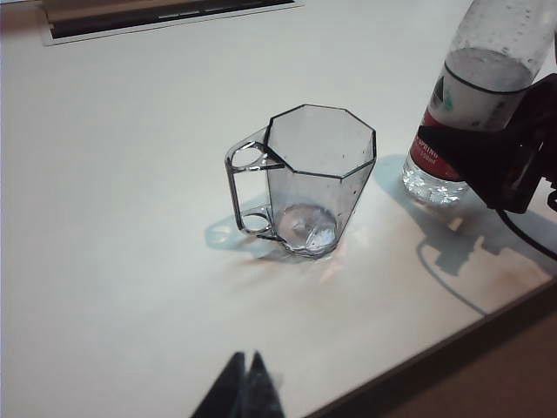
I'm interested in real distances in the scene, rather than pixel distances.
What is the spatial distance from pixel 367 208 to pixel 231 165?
6.22 inches

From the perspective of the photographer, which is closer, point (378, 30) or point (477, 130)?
point (477, 130)

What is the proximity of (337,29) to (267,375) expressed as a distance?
53.5cm

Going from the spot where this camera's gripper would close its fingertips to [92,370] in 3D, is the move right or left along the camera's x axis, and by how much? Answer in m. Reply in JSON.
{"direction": "left", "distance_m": 0.120}

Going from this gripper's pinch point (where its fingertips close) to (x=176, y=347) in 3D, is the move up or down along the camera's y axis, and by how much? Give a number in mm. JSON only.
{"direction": "down", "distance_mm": 59}

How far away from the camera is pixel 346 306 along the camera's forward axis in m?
0.307

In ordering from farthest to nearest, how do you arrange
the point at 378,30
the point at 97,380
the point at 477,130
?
the point at 378,30 → the point at 477,130 → the point at 97,380

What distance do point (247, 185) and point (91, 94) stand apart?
23.7cm

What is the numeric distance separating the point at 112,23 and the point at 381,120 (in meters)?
0.424

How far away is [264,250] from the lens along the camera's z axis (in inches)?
13.28

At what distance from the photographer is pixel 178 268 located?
321 millimetres

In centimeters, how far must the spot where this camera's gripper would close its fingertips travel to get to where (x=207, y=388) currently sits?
19.1

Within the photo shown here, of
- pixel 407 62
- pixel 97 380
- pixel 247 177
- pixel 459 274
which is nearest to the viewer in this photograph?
pixel 97 380

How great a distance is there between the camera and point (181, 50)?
1.790 feet

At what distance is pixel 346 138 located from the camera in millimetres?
302

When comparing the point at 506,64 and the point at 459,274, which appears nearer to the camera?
the point at 506,64

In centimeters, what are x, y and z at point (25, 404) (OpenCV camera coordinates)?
(-16.5, 12.3, 24.9)

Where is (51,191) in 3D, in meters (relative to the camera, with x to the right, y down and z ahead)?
(-0.216, -0.017, 0.367)

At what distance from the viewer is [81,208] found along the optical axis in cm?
35.5

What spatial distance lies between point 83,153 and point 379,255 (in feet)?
1.011

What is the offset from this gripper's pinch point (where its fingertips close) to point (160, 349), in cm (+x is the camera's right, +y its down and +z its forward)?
(-7.8, 6.0, 18.3)

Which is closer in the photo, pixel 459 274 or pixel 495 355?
pixel 495 355

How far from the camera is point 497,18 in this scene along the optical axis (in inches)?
10.56

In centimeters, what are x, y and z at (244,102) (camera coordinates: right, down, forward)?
(-5.0, -13.0, 47.6)

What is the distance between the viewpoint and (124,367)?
10.56 inches

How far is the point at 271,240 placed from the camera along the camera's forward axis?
343 millimetres

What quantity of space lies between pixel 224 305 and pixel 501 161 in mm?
232
